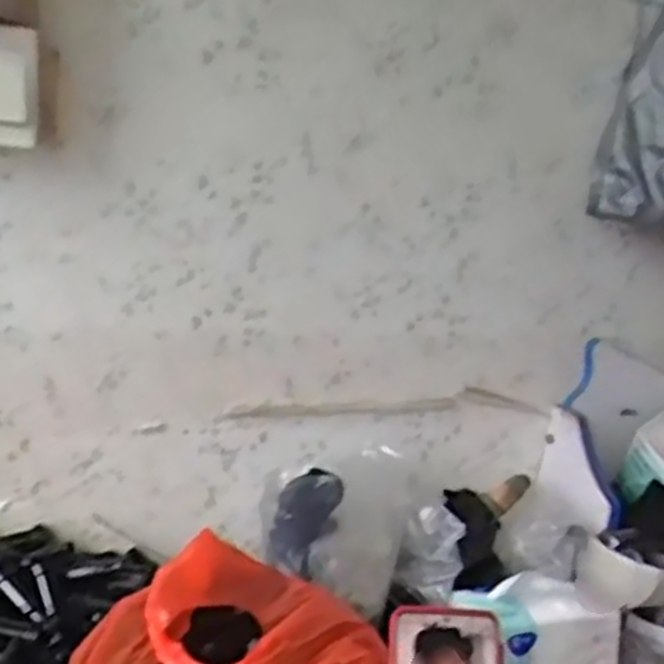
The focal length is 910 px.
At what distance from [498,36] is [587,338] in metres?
0.351

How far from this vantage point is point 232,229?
87.1 centimetres

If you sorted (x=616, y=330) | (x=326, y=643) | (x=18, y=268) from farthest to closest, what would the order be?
(x=616, y=330), (x=18, y=268), (x=326, y=643)

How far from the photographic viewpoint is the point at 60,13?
0.766 meters

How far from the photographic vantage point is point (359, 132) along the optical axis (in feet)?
2.985

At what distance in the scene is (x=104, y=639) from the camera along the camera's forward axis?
2.055 ft

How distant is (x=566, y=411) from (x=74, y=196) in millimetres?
588

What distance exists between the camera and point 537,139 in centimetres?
96.6

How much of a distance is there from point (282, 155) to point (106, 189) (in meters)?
0.165

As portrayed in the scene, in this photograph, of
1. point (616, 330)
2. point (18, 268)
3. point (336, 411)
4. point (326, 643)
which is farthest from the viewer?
point (616, 330)

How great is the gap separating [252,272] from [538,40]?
36.4cm

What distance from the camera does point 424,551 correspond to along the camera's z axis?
880 millimetres

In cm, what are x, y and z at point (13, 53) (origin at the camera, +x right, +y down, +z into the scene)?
(-23.4, -20.2, 73.0)

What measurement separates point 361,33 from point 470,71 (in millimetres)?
117

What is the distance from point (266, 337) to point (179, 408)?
0.355 feet

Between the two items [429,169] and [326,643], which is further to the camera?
[429,169]

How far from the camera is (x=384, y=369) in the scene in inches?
37.76

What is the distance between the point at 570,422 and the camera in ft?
3.357

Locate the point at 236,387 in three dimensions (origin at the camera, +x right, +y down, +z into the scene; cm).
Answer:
(-9.2, 5.7, 89.8)

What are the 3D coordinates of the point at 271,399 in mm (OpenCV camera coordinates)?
(-59, 70, 913)

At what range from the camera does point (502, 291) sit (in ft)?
3.278

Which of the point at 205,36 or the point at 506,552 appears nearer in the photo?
the point at 205,36
